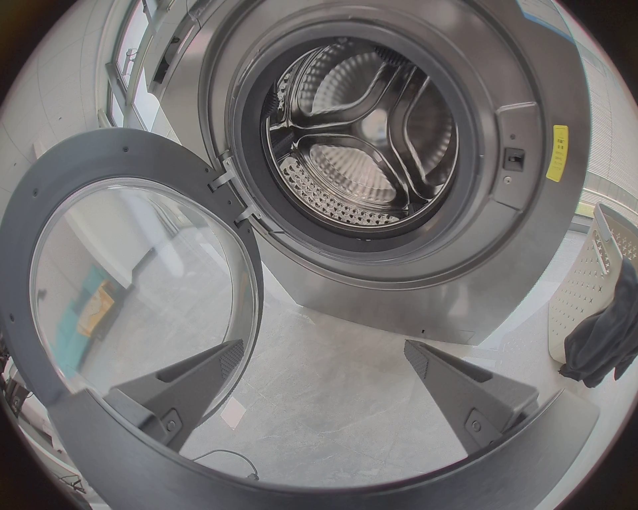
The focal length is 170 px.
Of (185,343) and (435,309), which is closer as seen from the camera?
(435,309)

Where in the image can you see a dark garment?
[601,332]

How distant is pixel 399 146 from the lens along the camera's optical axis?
35.4 cm

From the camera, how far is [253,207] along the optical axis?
30.8 centimetres

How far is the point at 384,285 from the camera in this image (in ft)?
0.98

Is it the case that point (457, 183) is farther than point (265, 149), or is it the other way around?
point (265, 149)

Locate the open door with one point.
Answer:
(132, 266)

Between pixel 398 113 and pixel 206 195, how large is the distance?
0.42 m

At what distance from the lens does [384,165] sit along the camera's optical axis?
41.1 centimetres

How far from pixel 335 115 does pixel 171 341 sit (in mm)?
1288

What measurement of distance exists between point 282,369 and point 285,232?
44.2cm

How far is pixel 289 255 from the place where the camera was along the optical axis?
0.37m

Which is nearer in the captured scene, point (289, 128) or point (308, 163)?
point (289, 128)

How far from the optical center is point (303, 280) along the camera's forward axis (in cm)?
43.1

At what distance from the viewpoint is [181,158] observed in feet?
0.61

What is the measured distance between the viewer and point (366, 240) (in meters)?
0.29

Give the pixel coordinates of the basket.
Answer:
(591, 279)

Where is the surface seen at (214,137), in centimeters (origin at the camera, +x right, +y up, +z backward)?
(-16.9, 18.9, -21.7)

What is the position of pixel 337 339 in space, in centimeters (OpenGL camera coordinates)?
(5.7, -26.3, -50.0)

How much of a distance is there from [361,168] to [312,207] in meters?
0.22
